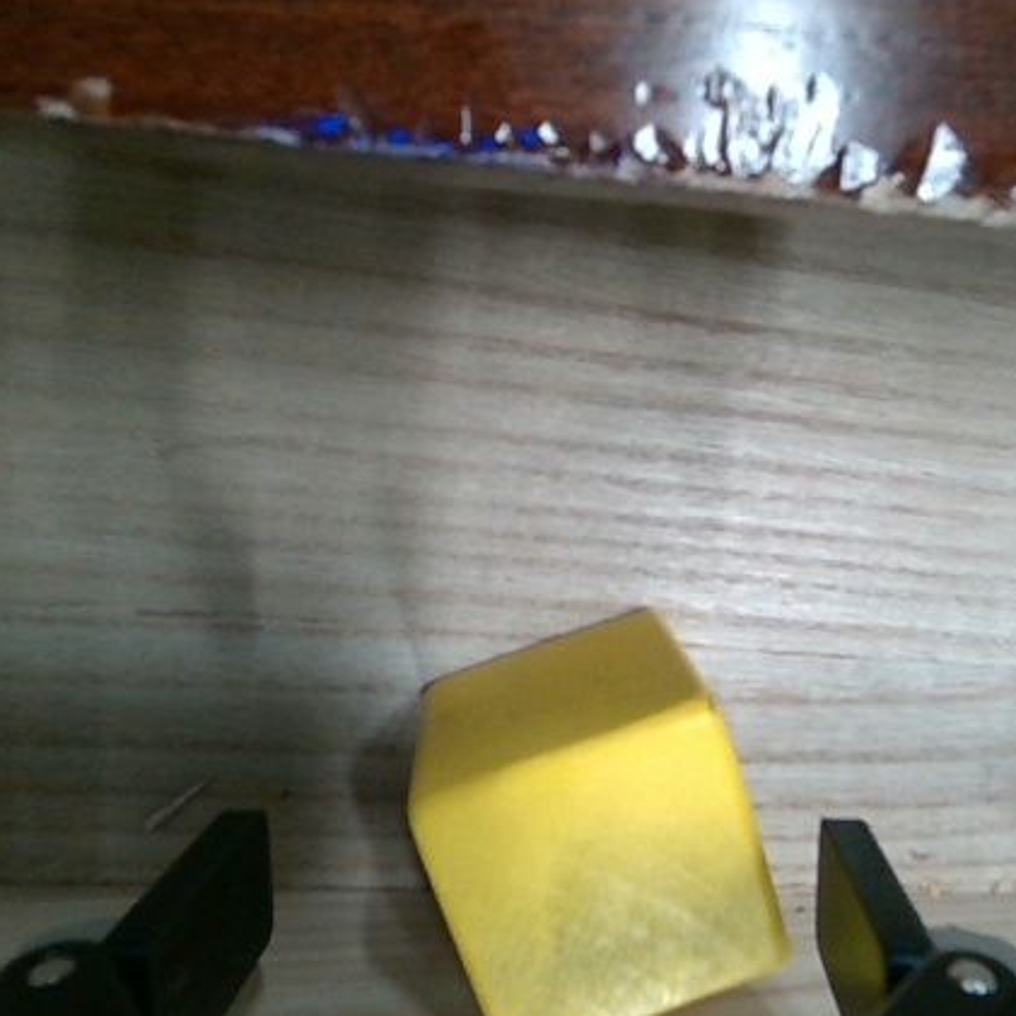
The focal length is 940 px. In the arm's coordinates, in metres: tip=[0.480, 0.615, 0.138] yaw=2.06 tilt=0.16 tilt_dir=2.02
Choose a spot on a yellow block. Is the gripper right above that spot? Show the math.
Yellow block: at (585, 824)
Where the gripper would land: (552, 840)
Error right in the image ≈ 0.003 m
Error up in the image ≈ 0.014 m
Image right, in the arm's axes = (cos(yaw), sin(yaw)) = (cos(2.06), sin(2.06)) = (-0.470, 0.883)
Image up, in the arm's axes = (-sin(yaw), cos(yaw)) = (-0.883, -0.470)
Move = error right · image right + error up · image up = 0.003 · (-0.470, 0.883) + 0.014 · (-0.883, -0.470) = (-0.014, -0.004) m
Goal = tip + move = (0.480, 0.615) + (-0.014, -0.004) = (0.466, 0.611) m
Length of the move = √((-0.014)² + (-0.004)²) = 0.015 m
Lined up (within 0.02 m)? 0.015 < 0.02, so yes
